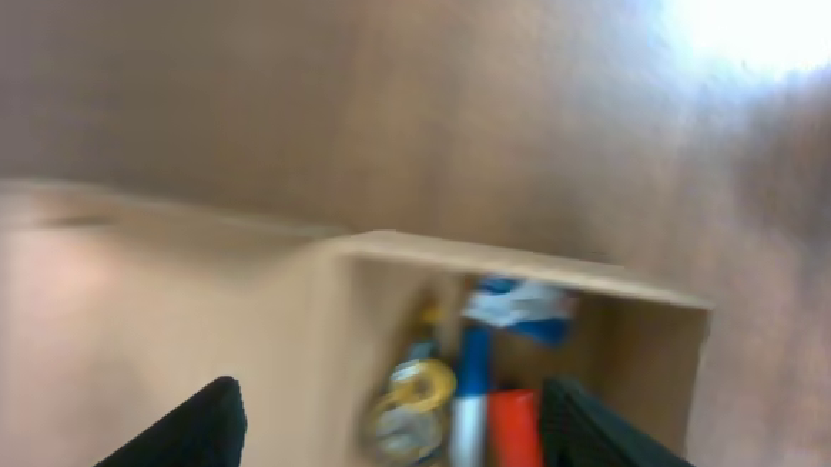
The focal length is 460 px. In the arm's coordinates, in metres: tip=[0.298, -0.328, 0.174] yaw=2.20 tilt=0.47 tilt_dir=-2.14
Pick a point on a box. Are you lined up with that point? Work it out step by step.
Box: at (150, 296)
Where the gripper would land: (450, 287)
Gap right in the picture ≈ -0.131 m
Gap up in the picture ≈ 0.002 m
Picture right, in the arm's axes = (cos(yaw), sin(yaw)) = (cos(2.20), sin(2.20)) = (-0.589, 0.808)
Picture up, in the arm's axes = (-sin(yaw), cos(yaw)) = (-0.808, -0.589)
Move = gap right * picture right + gap up * picture up = -0.131 * (-0.589, 0.808) + 0.002 * (-0.808, -0.589) = (0.076, -0.107) m
Goal = tip + move = (0.298, -0.328) + (0.076, -0.107) = (0.374, -0.435) m
Distance to move = sqrt(0.076^2 + (-0.107)^2) = 0.131 m
Lined up (within 0.02 m)? 0.131 >= 0.02, so no
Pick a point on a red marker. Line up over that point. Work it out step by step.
Red marker: at (512, 403)
Where the gripper would land: (450, 287)
Gap right in the picture ≈ 0.035 m
Gap up in the picture ≈ -0.056 m
Picture right, in the arm's axes = (cos(yaw), sin(yaw)) = (cos(2.20), sin(2.20)) = (-0.589, 0.808)
Picture up, in the arm's axes = (-sin(yaw), cos(yaw)) = (-0.808, -0.589)
Move = gap right * picture right + gap up * picture up = 0.035 * (-0.589, 0.808) + (-0.056) * (-0.808, -0.589) = (0.025, 0.061) m
Goal = tip + move = (0.298, -0.328) + (0.025, 0.061) = (0.323, -0.267) m
Distance to move = sqrt(0.025^2 + 0.061^2) = 0.066 m
Already lined up (within 0.02 m)? 0.066 >= 0.02, so no
